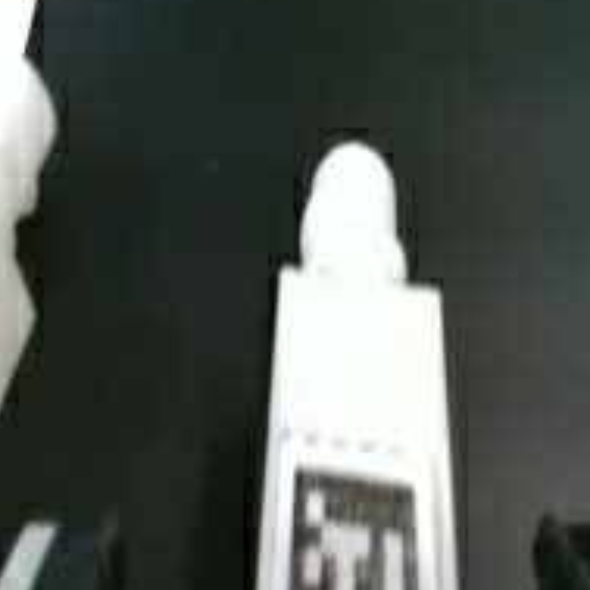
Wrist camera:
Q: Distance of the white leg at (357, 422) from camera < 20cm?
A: Yes
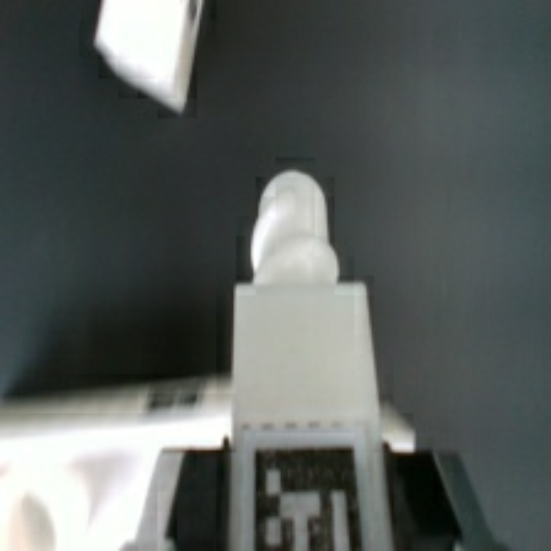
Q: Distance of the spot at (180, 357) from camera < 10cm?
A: No
